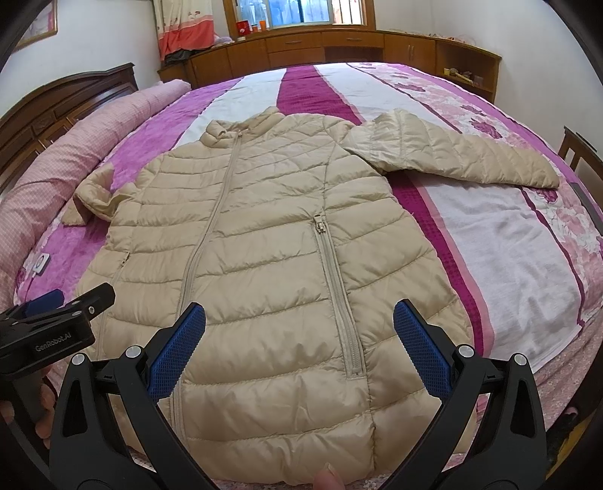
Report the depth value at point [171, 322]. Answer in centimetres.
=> 16.5
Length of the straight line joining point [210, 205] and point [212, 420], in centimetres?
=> 24.6
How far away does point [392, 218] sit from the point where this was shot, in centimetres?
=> 20.4
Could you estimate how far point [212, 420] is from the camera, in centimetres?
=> 11.3
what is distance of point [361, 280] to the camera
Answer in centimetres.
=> 17.3
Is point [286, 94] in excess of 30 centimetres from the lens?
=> yes
